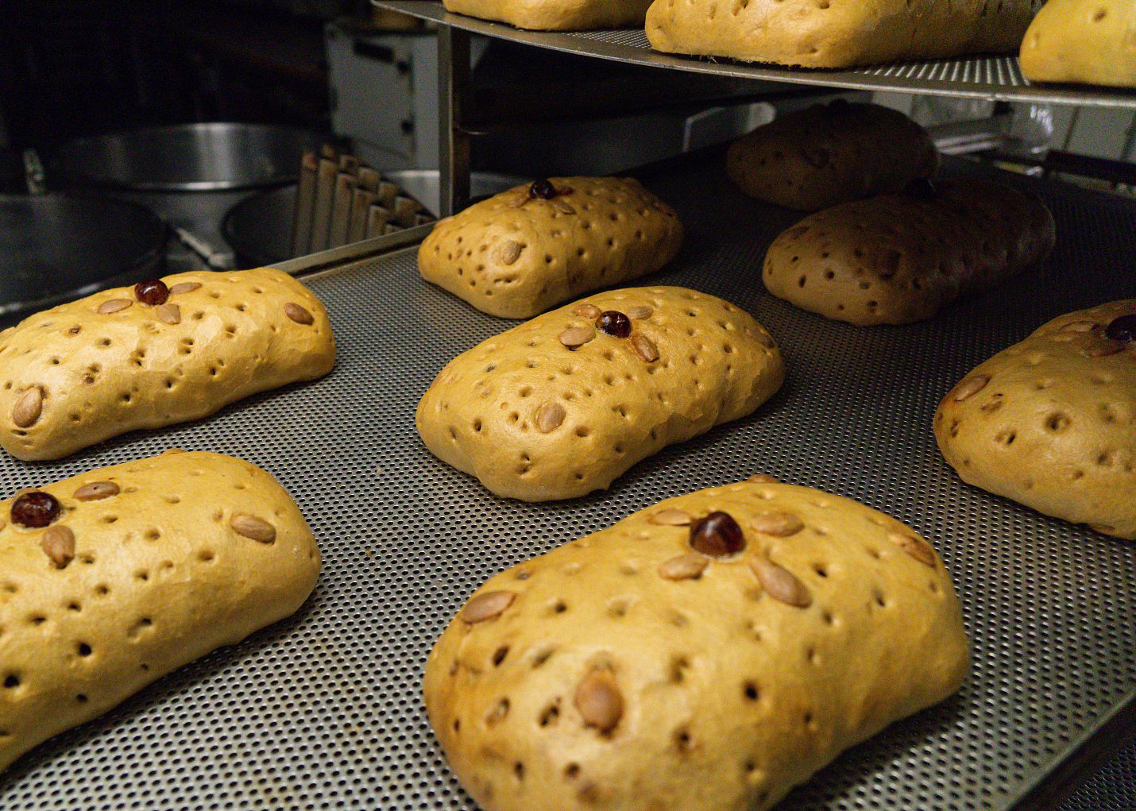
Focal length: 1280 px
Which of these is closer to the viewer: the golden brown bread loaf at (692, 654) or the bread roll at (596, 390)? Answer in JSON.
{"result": "golden brown bread loaf"}
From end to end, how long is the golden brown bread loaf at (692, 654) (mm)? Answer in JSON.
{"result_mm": 168}
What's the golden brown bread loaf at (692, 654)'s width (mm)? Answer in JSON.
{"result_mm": 99}
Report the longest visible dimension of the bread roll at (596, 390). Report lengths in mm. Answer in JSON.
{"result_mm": 143}
